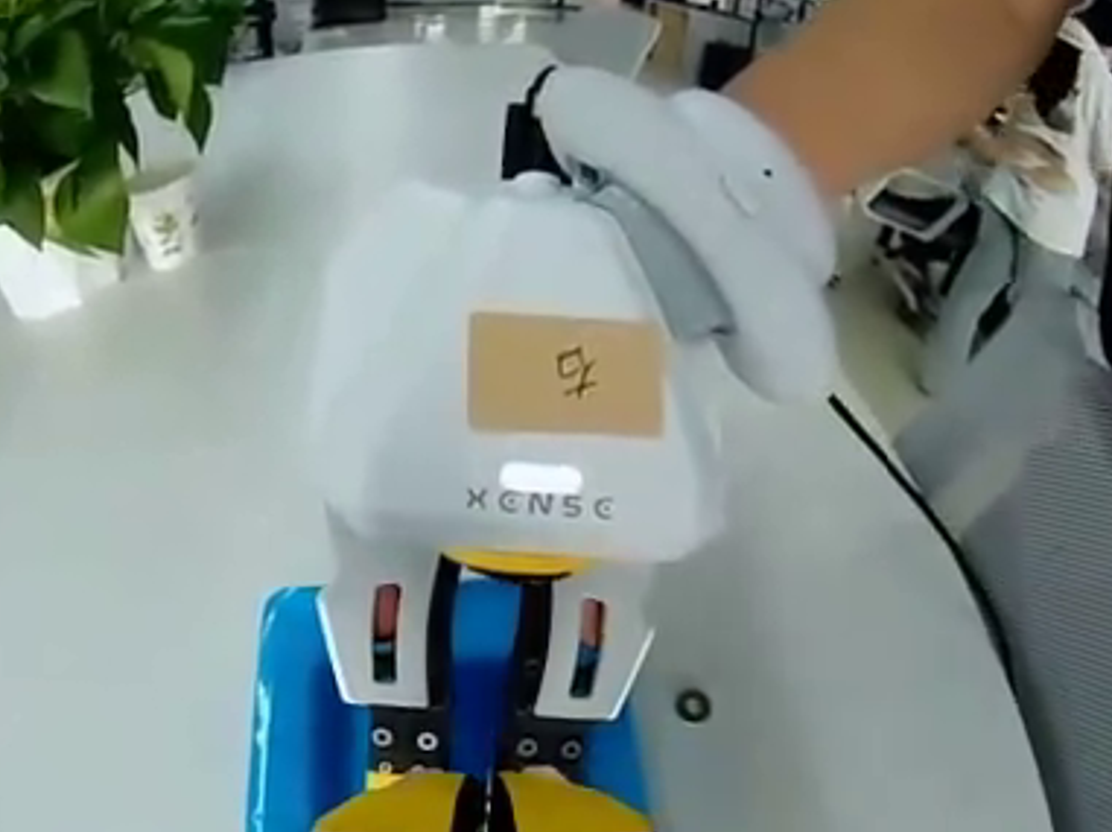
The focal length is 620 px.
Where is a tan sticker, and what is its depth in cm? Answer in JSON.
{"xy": [541, 375], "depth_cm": 7.4}
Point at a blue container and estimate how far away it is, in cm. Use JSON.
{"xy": [307, 734], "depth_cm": 21.7}
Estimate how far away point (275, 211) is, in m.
0.531
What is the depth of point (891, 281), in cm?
199.7
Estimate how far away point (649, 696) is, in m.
0.240
